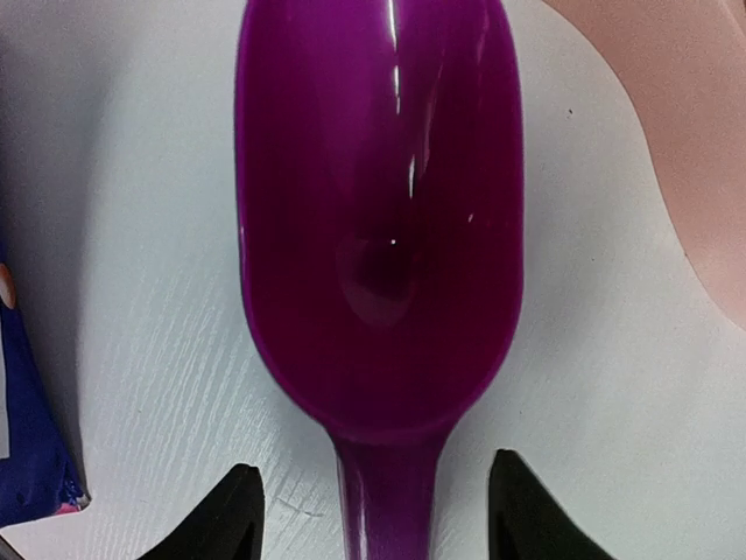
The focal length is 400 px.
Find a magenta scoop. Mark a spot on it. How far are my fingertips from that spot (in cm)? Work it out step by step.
Where the fingertips would meet: pixel (362, 485), depth ≈ 9.3 cm
Magenta scoop: pixel (379, 145), depth ≈ 11.0 cm
Forward = object depth - fingertip depth = 11.0 - 9.3 = 1.7 cm
Right of the fingertips ≈ 0.5 cm
Down from the fingertips ≈ -9.1 cm
Straight-line distance = √(forward² + right² + down²) = √(1.7² + 0.5² + (-9.1)²) = 9.3 cm
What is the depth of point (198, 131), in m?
0.125
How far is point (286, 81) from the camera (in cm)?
11.2
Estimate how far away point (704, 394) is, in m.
0.114
